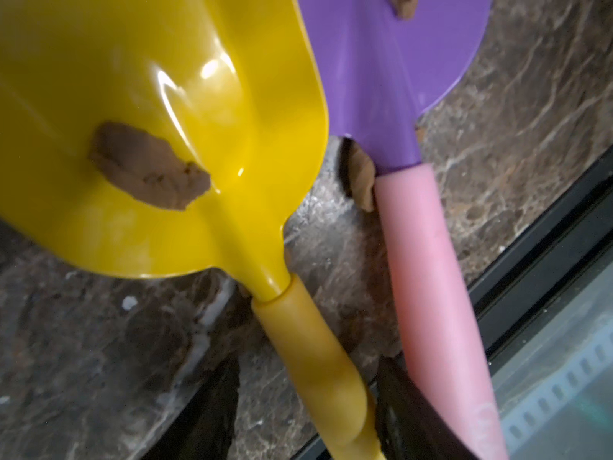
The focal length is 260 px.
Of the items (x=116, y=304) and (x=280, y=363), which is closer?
(x=116, y=304)

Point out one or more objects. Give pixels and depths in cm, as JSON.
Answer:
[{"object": "yellow plastic trowel", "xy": [101, 79], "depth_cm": 5.8}, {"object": "purple trowel", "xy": [387, 79], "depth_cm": 7.2}]

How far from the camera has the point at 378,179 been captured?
0.257 feet

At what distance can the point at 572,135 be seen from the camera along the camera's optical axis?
0.351ft

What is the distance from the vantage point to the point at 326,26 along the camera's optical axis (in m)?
0.067

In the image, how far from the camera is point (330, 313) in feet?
0.337

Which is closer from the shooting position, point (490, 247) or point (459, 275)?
point (459, 275)

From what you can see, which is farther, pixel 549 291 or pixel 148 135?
pixel 549 291

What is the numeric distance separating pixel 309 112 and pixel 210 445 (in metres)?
0.091

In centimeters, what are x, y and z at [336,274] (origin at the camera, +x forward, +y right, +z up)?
(9.8, 1.1, -1.6)

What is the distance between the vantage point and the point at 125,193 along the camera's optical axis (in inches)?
2.54

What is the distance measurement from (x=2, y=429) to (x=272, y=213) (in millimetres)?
109

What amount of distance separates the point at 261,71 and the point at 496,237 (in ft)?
0.372

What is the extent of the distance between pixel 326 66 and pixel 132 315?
0.302 feet

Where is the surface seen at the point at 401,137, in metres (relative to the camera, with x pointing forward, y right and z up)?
(0.075, 0.028, 0.025)

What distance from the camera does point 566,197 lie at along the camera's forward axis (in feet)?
0.383

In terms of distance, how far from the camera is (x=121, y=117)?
6.1cm

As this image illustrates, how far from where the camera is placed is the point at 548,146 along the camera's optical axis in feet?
0.346
